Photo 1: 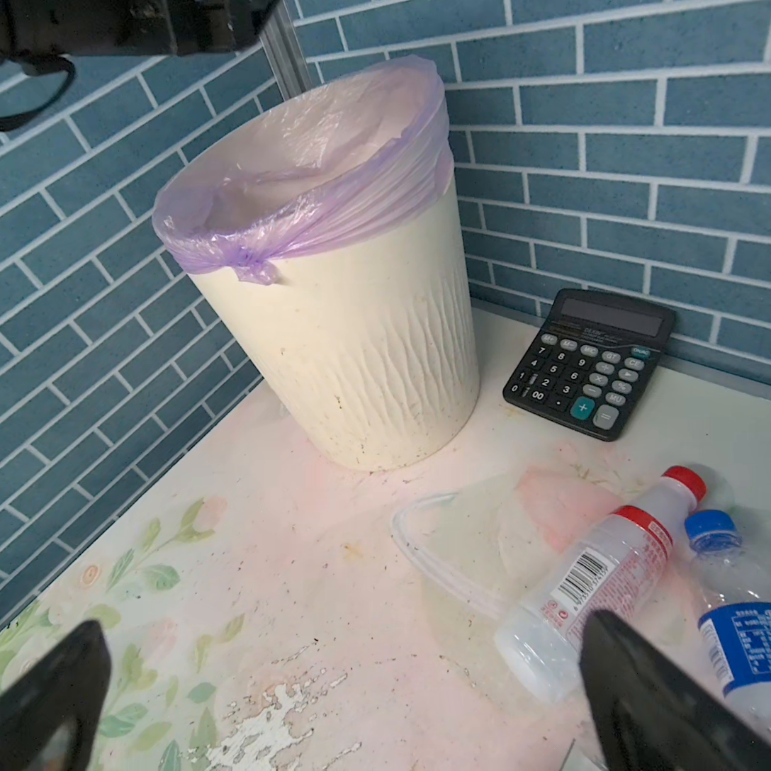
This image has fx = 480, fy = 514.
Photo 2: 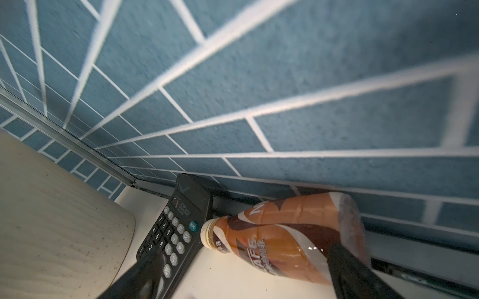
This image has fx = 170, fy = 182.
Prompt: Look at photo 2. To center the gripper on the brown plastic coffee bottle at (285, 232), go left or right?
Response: right

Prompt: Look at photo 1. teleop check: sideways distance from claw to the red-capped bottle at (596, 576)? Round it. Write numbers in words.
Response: right eighteen centimetres

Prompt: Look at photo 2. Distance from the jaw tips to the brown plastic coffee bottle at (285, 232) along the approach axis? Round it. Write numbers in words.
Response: two centimetres

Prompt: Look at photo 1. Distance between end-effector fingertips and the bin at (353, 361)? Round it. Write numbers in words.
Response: thirty-two centimetres

